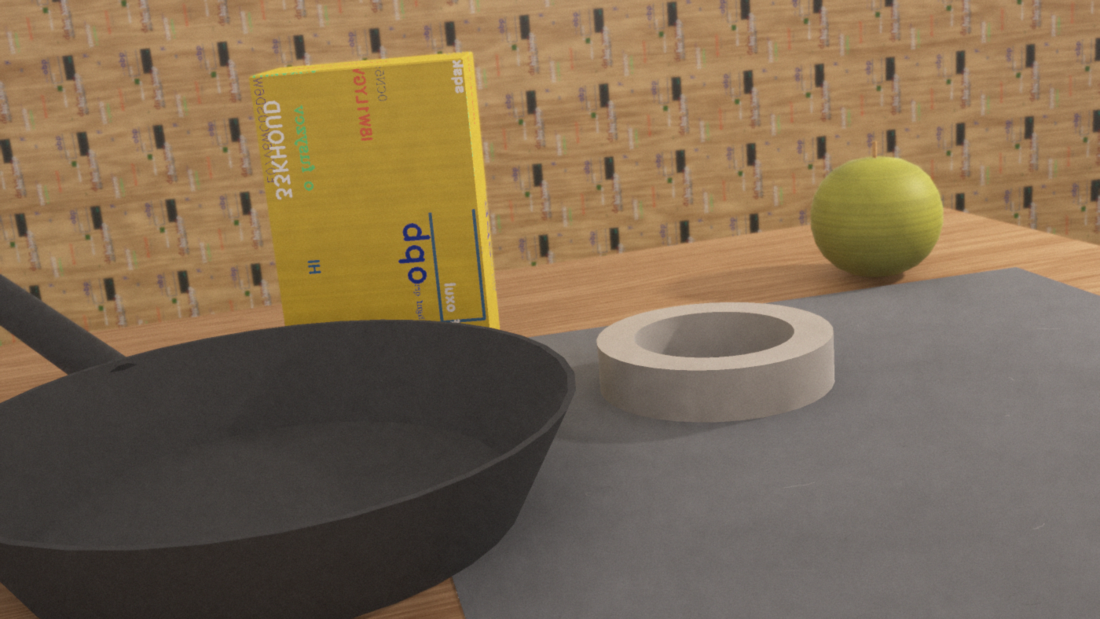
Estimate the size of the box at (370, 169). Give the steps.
True span ≈ 12.5 cm
Edges: (360, 60), (385, 319)
Apparent span = sqrt((385 - 360)^2 + (319 - 60)^2) = 260 px
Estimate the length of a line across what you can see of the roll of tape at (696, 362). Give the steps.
True span ≈ 10.7 cm
Edges: (599, 366), (834, 358)
Apparent span = sqrt((834 - 599)^2 + (366 - 358)^2) = 235 px
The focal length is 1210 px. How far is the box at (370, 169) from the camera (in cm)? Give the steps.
Distance = focal length * true span / apparent span = 1210 * 12.5 / 260 = 58.2 cm
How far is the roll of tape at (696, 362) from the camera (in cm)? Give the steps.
Distance = focal length * true span / apparent span = 1210 * 10.7 / 235 = 55.1 cm
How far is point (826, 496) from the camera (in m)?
0.449
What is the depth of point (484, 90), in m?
3.598
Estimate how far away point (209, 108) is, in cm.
354.5
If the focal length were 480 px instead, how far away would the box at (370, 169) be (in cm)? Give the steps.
Distance = focal length * true span / apparent span = 480 * 12.5 / 260 = 23.1 cm
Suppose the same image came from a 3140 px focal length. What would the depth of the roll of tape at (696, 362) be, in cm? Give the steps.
Distance = focal length * true span / apparent span = 3140 * 10.7 / 235 = 143.0 cm
